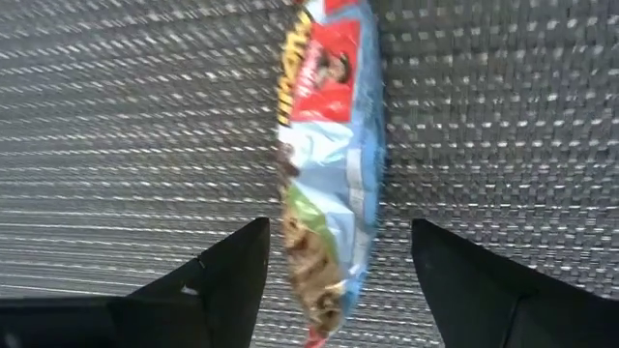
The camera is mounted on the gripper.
**How distant is the bar @ (324, 164) from point (318, 312)?**
~4.8 cm

**Say how far point (91, 271) is from point (398, 187).**
~15.4 cm

**Quick one: depth of the bar @ (324, 164)?**
~9.9 cm

**Compute the norm of the vector from point (462, 130) to point (48, 85).**
~17.1 cm

**Need depth of point (176, 256) from the camera.**
~14.2 cm

**distance camera point (527, 81)**
~9.9 cm

**For this image, is point (318, 312) less than 7 cm away from the camera?**
no

**Which has more distance from the camera: point (462, 130) or point (48, 85)?**
point (48, 85)

